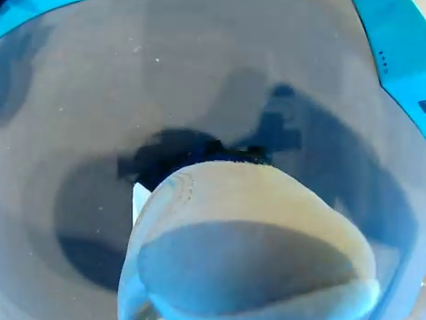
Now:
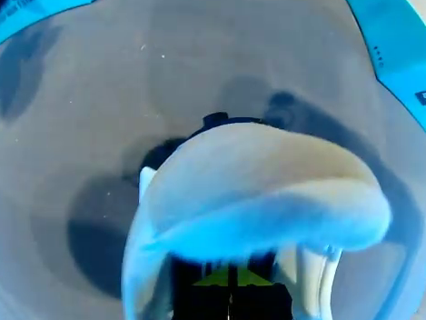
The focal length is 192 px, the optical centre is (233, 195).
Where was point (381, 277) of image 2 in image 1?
[375, 280]
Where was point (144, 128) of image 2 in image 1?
[136, 128]
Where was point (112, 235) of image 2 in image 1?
[102, 240]
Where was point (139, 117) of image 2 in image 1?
[130, 116]
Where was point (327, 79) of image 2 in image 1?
[330, 79]
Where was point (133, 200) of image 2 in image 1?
[124, 205]
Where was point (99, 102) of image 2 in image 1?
[88, 99]
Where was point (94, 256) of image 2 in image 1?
[86, 262]
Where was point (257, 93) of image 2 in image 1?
[257, 91]
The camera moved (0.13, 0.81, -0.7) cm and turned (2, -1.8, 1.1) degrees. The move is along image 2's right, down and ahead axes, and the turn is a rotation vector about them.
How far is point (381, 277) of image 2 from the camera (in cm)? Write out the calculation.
Match in image 1: (375, 280)
Lens distortion: too large to triangulate
Depth: about 22.6 cm
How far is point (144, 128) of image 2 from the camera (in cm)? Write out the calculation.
Match in image 1: (136, 128)
Lens distortion: too large to triangulate
Depth: about 11.9 cm
